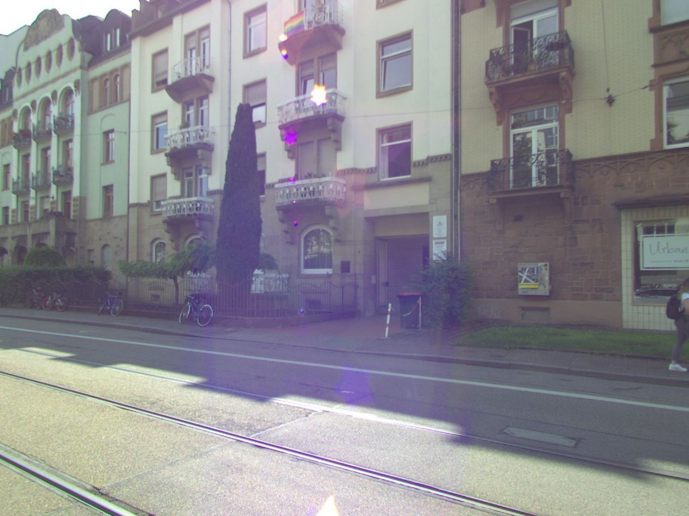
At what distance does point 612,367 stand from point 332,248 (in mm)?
13297

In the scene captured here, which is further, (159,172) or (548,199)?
(159,172)

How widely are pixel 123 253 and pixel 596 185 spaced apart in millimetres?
24642

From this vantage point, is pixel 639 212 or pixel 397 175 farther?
pixel 397 175

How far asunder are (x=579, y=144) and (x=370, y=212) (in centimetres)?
731

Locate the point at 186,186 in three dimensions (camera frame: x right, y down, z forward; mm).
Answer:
(-8525, -3716, 26044)

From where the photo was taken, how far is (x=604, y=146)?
52.3ft

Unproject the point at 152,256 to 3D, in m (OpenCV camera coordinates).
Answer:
(-11.13, -0.10, 27.81)

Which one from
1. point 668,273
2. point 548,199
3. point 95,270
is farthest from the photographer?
point 95,270

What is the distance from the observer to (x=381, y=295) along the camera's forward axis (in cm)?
2104

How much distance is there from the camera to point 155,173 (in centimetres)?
2765

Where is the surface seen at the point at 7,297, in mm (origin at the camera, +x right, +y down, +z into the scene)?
(-17569, 2008, 24216)

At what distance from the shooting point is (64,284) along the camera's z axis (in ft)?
82.0

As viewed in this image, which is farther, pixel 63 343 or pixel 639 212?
pixel 639 212

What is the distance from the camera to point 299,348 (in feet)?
40.1

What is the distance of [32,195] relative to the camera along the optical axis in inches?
1353

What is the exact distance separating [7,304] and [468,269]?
22.8 meters

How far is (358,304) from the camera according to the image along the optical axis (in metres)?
19.8

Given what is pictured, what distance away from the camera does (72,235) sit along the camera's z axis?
101 ft

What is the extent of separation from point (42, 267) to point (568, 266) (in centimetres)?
2482

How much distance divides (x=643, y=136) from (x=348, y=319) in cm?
1079

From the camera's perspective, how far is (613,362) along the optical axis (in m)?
9.87

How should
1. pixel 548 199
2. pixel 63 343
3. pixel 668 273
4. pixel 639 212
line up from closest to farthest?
1. pixel 63 343
2. pixel 639 212
3. pixel 548 199
4. pixel 668 273
